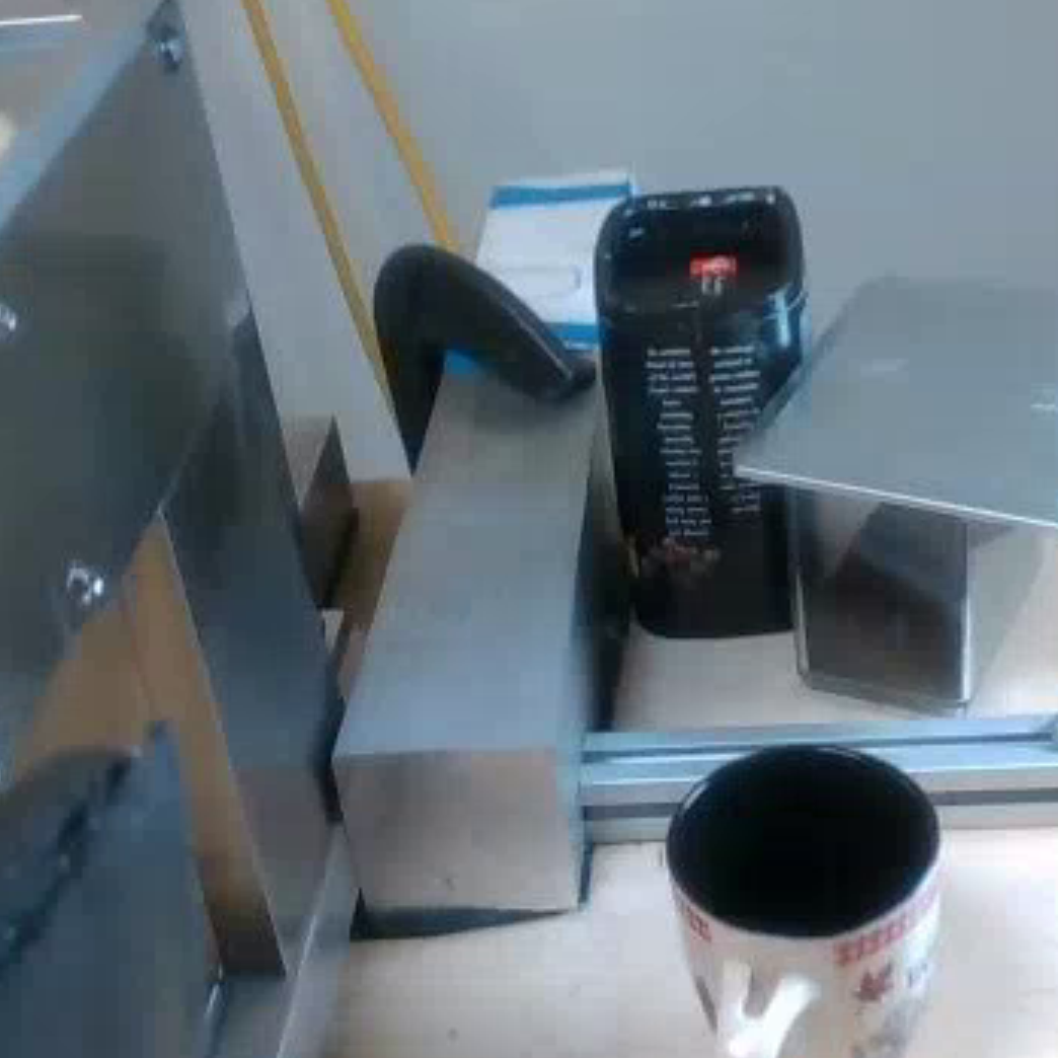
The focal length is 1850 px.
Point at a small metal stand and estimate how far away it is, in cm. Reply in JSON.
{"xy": [956, 430], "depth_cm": 66.5}
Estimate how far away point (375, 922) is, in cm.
65.9
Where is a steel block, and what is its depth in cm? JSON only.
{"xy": [469, 612], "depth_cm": 68.1}
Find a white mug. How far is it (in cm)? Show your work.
Position in the image: (804, 947)
Edge pixels: (685, 953), (931, 953)
Size in the image = 931 - 685 = 246 px
Actual size ≈ 7.1 cm
Distance from the camera = focal length * actual size / size in the image = 1850 * 7.1 / 246 = 53.4 cm
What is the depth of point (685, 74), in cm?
119.5
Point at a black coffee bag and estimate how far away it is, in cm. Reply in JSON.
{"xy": [706, 414], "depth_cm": 72.0}
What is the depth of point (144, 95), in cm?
49.7
